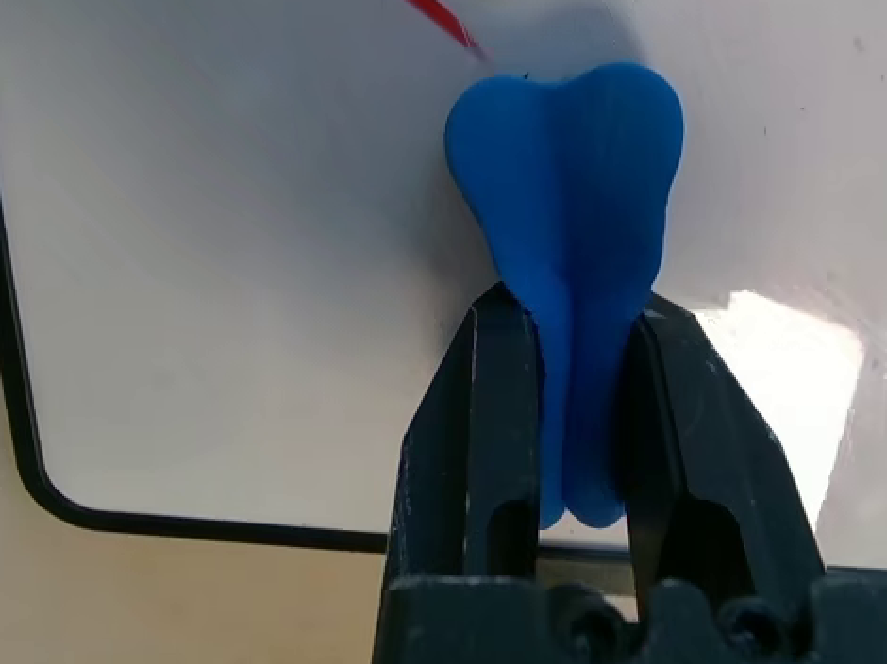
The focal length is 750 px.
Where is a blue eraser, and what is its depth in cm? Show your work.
Position in the image: (559, 165)
Edges: (558, 83), (609, 524)
Span in pixels = √((609 - 558)² + (524 - 83)²) = 444 px
Real span ≈ 6.7 cm
Depth = focal length · real span / span in pixels = 750 · 6.7 / 444 = 11.3 cm
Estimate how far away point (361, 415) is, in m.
0.151
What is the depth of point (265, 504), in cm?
15.9
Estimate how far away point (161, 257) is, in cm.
13.8
